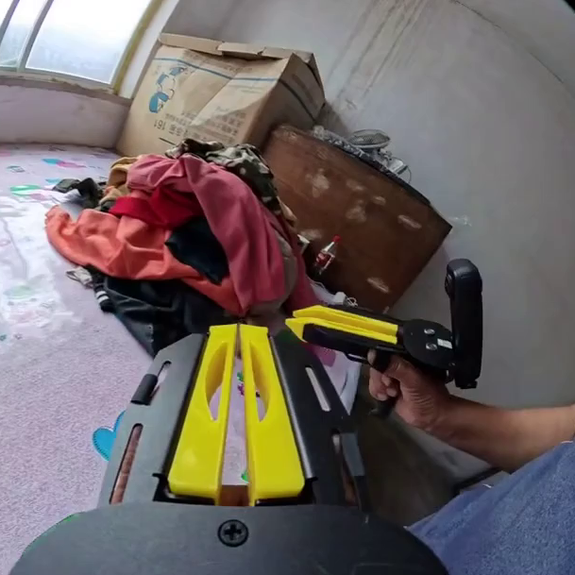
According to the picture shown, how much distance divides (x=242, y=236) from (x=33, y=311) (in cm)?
48.2

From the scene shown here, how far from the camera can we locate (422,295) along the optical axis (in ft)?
5.966

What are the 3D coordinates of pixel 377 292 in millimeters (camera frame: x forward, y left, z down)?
(1346, -460, 14)

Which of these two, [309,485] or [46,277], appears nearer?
[309,485]

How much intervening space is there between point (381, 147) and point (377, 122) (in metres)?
0.583

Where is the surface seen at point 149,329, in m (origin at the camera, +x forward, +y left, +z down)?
(0.455, 0.262, 0.077)

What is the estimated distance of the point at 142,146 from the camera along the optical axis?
4.816 feet

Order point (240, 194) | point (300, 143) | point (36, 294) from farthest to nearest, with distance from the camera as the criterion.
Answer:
1. point (300, 143)
2. point (240, 194)
3. point (36, 294)

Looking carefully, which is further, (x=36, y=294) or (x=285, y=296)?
(x=285, y=296)

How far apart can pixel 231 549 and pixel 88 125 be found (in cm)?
223.9

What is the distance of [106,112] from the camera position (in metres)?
1.408

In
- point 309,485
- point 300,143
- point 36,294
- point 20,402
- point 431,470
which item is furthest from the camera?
point 431,470

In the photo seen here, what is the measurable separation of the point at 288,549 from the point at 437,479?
301.3 cm

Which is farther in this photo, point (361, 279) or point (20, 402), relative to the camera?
point (361, 279)

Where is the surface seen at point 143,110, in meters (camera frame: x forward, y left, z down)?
(1.441, 0.890, -1.265)

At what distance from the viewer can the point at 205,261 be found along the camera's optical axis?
0.601 m

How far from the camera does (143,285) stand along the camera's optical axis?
517mm

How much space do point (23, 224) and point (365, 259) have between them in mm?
1389

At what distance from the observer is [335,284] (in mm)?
1405

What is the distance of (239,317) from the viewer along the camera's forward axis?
62.4cm

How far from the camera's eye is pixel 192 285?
0.574 m

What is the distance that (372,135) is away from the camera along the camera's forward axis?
1356 millimetres

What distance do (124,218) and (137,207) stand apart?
0.144 ft
